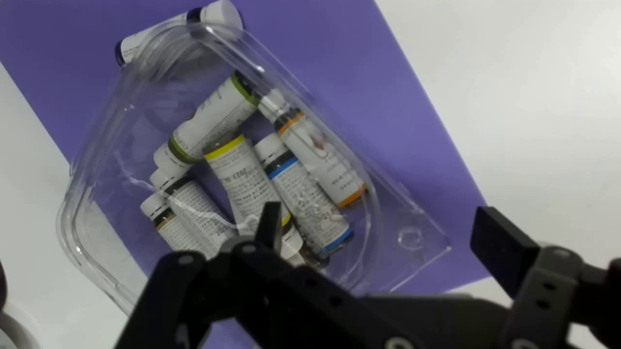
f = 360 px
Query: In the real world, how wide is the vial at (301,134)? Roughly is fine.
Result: 2 cm
